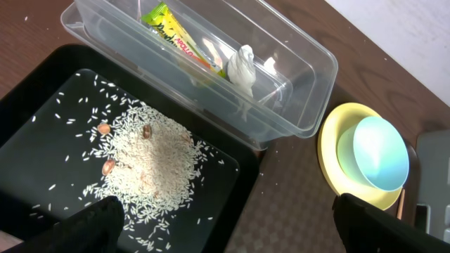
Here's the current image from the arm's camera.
- required lateral move for the yellow plate seen at (347, 114): Right.
- the yellow plate seen at (347, 114) depth value: 424 millimeters.
- the black tray seen at (35, 150) lateral offset: 214 millimeters to the left.
